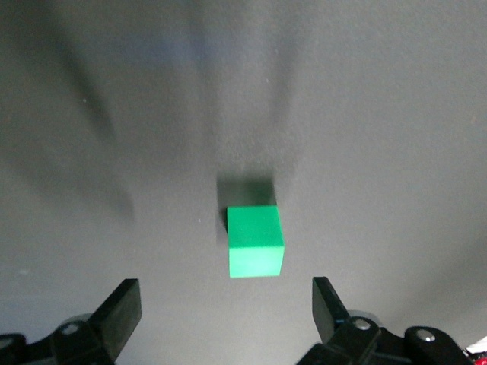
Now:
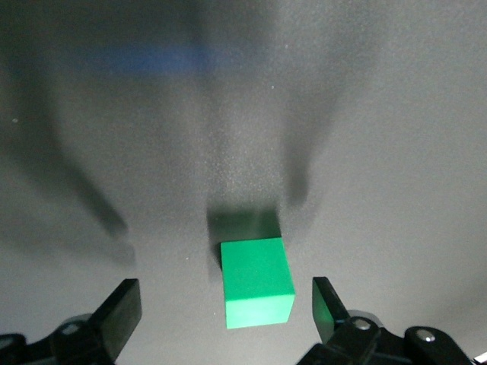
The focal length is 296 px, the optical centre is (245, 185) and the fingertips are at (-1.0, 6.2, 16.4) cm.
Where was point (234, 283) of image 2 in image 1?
[237, 238]
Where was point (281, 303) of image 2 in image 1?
[274, 255]
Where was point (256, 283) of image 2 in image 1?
[254, 237]
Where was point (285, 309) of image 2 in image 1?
[277, 261]
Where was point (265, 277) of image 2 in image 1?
[262, 233]
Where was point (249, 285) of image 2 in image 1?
[249, 238]
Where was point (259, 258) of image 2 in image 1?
[257, 219]
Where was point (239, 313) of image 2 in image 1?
[240, 262]
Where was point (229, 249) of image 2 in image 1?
[234, 213]
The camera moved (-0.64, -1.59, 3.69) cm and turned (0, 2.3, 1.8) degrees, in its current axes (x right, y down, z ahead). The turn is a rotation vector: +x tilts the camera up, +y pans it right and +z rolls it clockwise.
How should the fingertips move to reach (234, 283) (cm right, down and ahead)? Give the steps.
In image 1: (237, 238)
Lens distortion: small
Corrected for the turn = (237, 238) rotated by (0, -2.3, -1.8) degrees = (227, 239)
Parallax in y = 239 - 283 = -44 px
Pixels from centre = 239 - 185 = 54 px
Depth = (focal length * move down - pixels from centre * move ahead) / parallax = (296 * (-1.59) - 54 * 3.69) / (-44) = (-470.64 - 199.26) / (-44) = -669.9 / (-44) = 15.2 cm
Right of the camera = (x - centre x) * depth / focal length = (234 - 245) * 15.2 / 296 = -0.6 cm
Down from the camera = (y - centre y) * depth / focal length = (283 - 185) * 15.2 / 296 = 5.0 cm
Offset = (right, down, depth) - fingertips = (-0.6, 5.0, 15.2) - (-1.0, 6.2, 16.4) = (0.4, -1.2, -1.2) cm
Between the fingers? maybe
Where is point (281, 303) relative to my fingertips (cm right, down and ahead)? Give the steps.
In image 1: (274, 255)
Lens distortion: small
Corrected for the turn = (274, 255) rotated by (0, -2.3, -1.8) degrees = (264, 254)
Parallax in y = 254 - 303 = -49 px
Pixels from centre = 254 - 185 = 69 px
Depth = (focal length * move down - pixels from centre * move ahead) / parallax = (296 * (-1.59) - 69 * 3.69) / (-49) = (-470.64 - 254.61) / (-49) = -725.25 / (-49) = 14.8 cm
Right of the camera = (x - centre x) * depth / focal length = (281 - 245) * 14.8 / 296 = 1.8 cm
Down from the camera = (y - centre y) * depth / focal length = (303 - 185) * 14.8 / 296 = 5.9 cm
Offset = (right, down, depth) - fingertips = (1.8, 5.9, 14.8) - (-1.0, 6.2, 16.4) = (2.8, -0.3, -1.6) cm
Between the fingers? maybe
